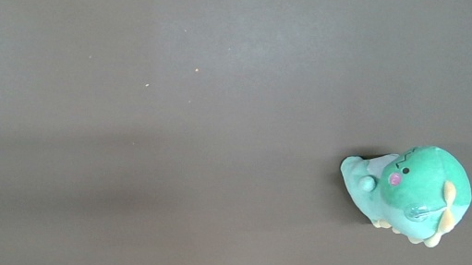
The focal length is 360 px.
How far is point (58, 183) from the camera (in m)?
0.61
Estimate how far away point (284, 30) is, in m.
0.55
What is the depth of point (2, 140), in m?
0.59
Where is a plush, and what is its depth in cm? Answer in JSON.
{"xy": [415, 192], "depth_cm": 44.7}
